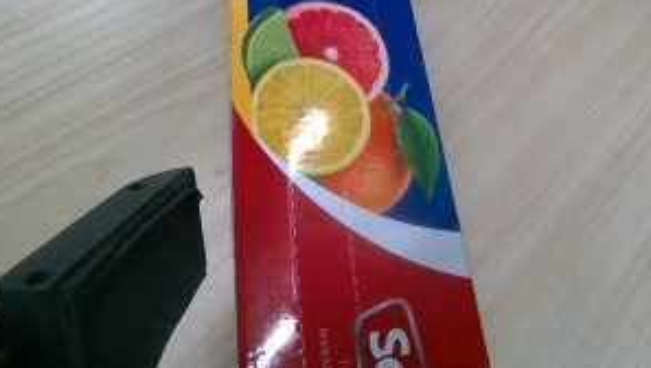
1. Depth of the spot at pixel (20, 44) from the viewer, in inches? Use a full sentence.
The z-distance from the camera to the spot at pixel (20, 44) is 6.6 in.
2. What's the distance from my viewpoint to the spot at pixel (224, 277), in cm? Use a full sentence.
The range from the camera to the spot at pixel (224, 277) is 14.9 cm.
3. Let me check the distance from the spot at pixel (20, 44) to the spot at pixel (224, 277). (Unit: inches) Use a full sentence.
Measured point to point, the spot at pixel (20, 44) and the spot at pixel (224, 277) are 4.2 in apart.
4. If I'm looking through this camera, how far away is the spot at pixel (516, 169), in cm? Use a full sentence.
Measured from the camera, the spot at pixel (516, 169) is 17.6 cm away.
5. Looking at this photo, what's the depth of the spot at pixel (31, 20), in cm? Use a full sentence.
From the viewpoint of this photo, the spot at pixel (31, 20) is 17.3 cm away.
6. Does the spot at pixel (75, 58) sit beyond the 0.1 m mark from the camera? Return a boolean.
true
